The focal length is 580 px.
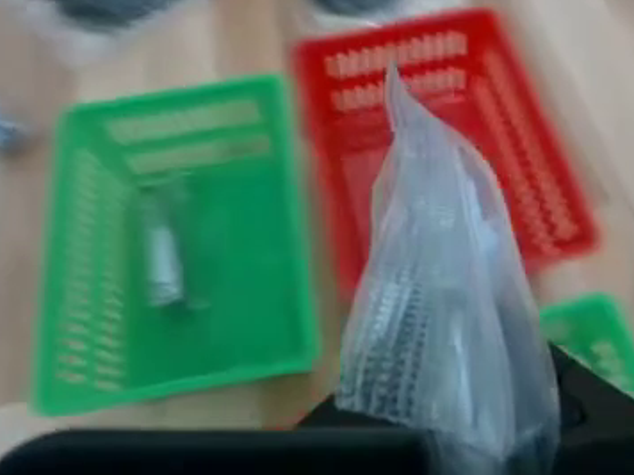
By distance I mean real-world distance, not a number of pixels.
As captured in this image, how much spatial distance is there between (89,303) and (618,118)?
0.306 meters

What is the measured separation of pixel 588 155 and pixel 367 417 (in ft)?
0.999

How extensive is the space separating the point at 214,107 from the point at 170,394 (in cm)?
14.9

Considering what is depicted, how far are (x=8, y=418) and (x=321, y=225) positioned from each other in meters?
0.177

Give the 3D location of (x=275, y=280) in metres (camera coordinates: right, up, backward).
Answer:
(-0.021, -0.022, -0.310)

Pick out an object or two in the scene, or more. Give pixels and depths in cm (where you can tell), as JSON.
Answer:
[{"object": "silver tube", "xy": [162, 262], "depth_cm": 30.9}, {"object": "white crinkly packet", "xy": [433, 281]}]

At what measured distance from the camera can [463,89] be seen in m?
0.339

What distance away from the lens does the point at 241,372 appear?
233mm

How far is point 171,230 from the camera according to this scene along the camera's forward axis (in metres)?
0.323

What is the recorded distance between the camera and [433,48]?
31.7cm

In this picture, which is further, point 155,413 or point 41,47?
point 41,47

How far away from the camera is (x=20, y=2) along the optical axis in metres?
0.430

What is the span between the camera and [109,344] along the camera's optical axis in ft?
0.961

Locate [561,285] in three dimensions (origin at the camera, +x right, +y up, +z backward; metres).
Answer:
(0.127, -0.025, -0.287)

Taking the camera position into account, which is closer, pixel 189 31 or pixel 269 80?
pixel 269 80

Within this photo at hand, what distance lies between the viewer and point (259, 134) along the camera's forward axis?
32.6cm

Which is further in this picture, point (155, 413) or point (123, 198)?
point (123, 198)

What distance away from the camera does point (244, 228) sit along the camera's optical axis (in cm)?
32.6
